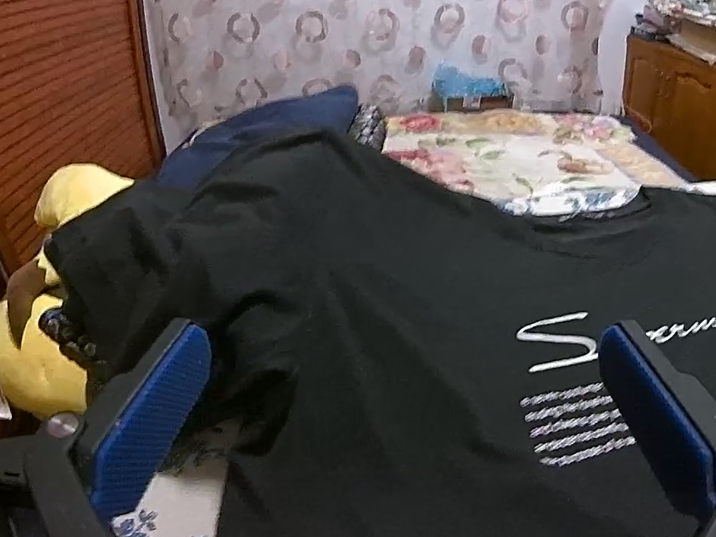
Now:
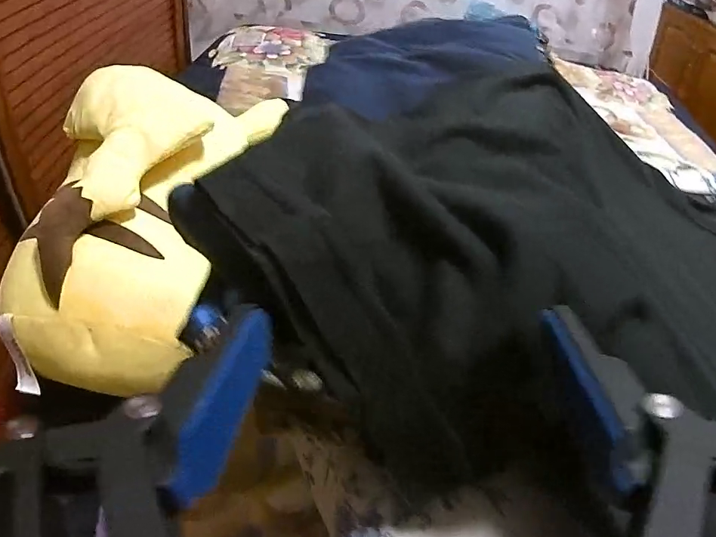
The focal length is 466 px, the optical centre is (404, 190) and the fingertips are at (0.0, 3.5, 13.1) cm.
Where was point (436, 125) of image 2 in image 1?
[201, 188]
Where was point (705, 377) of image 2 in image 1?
[459, 396]
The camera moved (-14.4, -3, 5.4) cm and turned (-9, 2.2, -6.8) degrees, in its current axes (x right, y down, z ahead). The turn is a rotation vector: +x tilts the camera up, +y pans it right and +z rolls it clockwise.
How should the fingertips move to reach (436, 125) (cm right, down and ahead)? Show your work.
Match in image 1: (201, 188)
Lens distortion: too large to triangulate
Estimated depth ≈ 19.4 cm
Right of the camera = (x − centre x) × depth ÷ focal length = (436 − 404) × 19.4 ÷ 466 = 1.3 cm
Down from the camera = (y − centre y) × depth ÷ focal length = (125 − 190) × 19.4 ÷ 466 = -2.7 cm
Offset = (right, down, depth) − fingertips = (1.3, -2.7, 19.4) − (0.0, 3.5, 13.1) = (1.3, -6.2, 6.3) cm
If I closed now, would that point be between the fingertips? no
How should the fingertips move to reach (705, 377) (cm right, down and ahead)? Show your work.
Match in image 1: (459, 396)
Lens distortion: too large to triangulate
Estimated depth ≈ 18.4 cm
Right of the camera ≈ 15.1 cm
Down from the camera ≈ 9.4 cm
Offset = (right, down, depth) − fingertips = (15.1, 9.4, 18.4) − (0.0, 3.5, 13.1) = (15.1, 5.9, 5.3) cm
If I closed now, would that point be between the fingertips? no
